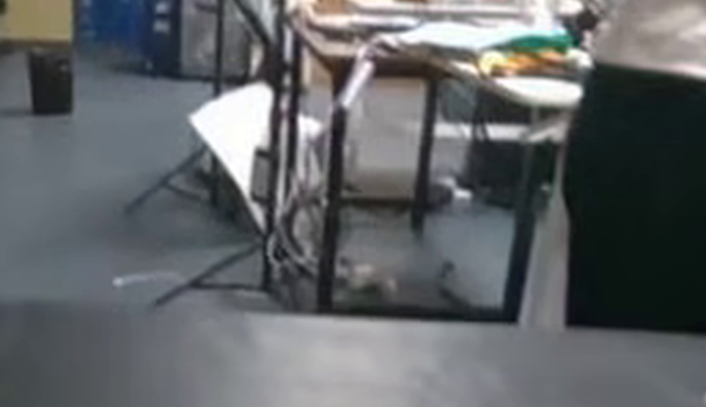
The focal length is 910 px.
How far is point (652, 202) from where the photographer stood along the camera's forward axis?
2.873ft

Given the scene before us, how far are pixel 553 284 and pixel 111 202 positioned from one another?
2.330 m

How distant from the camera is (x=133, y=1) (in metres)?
7.320

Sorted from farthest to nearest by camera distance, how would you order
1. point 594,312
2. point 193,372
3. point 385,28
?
1. point 385,28
2. point 594,312
3. point 193,372

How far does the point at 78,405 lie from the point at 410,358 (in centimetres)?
19.9

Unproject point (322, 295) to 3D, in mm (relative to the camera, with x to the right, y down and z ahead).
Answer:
(-85, 240, 2380)

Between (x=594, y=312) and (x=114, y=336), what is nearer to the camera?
(x=114, y=336)

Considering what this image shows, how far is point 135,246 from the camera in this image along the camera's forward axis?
310.2 cm

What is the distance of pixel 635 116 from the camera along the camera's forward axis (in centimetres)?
88.2

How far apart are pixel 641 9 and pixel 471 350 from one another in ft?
1.475

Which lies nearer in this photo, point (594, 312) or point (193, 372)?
point (193, 372)

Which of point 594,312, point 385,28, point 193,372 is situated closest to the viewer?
point 193,372

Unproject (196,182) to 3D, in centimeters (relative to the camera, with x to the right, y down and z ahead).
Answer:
(-68.8, -9.1, 393.5)

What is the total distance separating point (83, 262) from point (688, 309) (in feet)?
7.748

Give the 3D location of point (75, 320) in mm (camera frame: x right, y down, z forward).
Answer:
(-175, 73, 549)

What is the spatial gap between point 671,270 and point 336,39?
1.660 metres

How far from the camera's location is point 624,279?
90.5cm

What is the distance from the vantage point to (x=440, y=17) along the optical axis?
9.686ft

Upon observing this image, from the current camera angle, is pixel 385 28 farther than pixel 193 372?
Yes

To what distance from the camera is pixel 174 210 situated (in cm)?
352.7

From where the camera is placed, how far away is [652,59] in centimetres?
86.8

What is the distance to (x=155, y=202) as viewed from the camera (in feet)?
11.921

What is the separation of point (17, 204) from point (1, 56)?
385.4 cm
